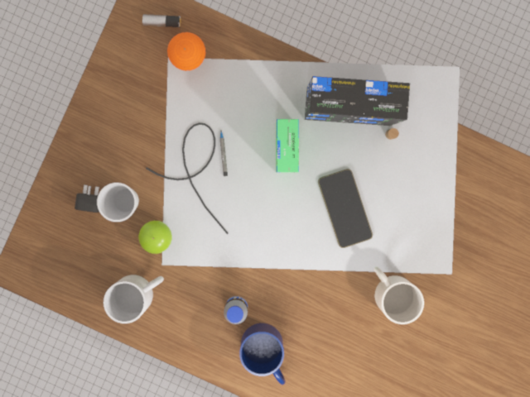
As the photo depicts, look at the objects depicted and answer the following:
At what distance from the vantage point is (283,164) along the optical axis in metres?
1.596

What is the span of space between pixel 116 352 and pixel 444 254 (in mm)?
1027

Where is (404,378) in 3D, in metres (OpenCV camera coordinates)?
(0.267, 0.345, 1.776)

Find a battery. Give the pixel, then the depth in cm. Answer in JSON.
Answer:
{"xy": [161, 21], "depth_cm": 173.5}

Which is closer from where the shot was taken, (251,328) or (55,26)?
(251,328)

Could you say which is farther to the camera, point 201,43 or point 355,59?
point 355,59

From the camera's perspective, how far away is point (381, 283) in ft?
5.749

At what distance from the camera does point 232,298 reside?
173.6 centimetres

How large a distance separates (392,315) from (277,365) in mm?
240

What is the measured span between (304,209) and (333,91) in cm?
29.9

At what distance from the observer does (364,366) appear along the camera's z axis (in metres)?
1.775

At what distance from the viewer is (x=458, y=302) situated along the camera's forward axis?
1.772m

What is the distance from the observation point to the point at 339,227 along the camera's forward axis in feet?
5.770

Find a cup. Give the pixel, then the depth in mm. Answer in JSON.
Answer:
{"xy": [117, 202], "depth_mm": 1762}

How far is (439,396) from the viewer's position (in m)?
1.777

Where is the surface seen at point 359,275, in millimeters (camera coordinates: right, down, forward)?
(181, 148, 1770)

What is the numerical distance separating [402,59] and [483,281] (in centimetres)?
82.1

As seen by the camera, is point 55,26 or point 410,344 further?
point 55,26

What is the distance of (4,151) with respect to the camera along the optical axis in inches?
94.87
